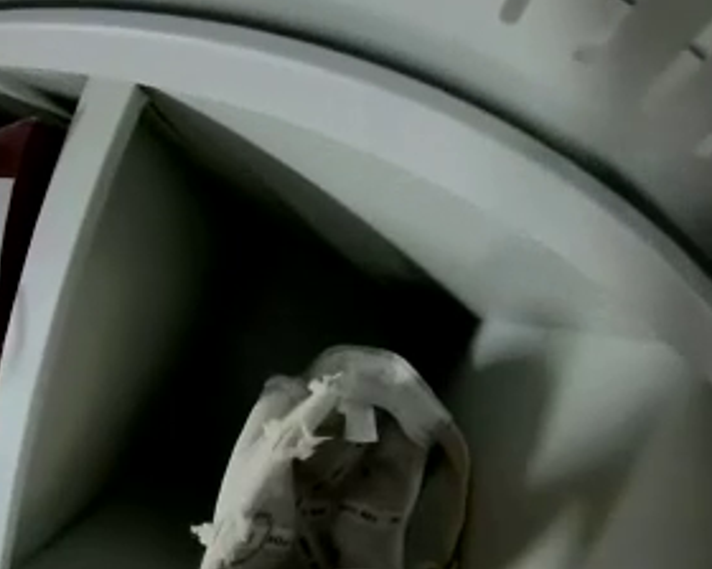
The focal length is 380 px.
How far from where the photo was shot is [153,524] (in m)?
0.218

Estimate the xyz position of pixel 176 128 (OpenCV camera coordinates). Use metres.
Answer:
(-0.067, -0.067, 0.147)

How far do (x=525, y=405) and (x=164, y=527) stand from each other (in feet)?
0.831

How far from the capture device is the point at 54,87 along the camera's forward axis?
0.406 feet

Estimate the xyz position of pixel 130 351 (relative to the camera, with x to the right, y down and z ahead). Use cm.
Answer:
(-13.0, 3.5, 19.8)

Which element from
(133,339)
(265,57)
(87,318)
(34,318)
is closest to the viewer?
(265,57)

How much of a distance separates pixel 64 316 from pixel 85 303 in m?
0.023

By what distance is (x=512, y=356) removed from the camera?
0.726ft

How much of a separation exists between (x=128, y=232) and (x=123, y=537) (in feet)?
0.678

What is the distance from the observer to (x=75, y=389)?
0.141 metres

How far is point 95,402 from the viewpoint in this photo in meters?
0.167

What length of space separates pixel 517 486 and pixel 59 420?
20.7 cm

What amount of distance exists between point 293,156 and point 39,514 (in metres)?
0.216

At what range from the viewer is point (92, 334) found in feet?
0.480

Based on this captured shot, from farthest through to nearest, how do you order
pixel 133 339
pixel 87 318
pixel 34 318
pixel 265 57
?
pixel 133 339
pixel 87 318
pixel 34 318
pixel 265 57

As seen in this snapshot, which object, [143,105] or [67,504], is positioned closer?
[143,105]

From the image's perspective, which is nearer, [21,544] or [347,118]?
[347,118]

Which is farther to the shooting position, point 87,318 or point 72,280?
point 87,318

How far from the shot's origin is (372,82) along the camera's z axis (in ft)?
0.188

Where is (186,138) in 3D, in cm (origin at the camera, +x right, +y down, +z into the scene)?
(-6.6, -6.6, 15.6)

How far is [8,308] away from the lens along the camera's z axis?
4.11 inches

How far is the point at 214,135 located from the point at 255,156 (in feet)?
0.063

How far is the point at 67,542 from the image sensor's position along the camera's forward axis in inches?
5.99
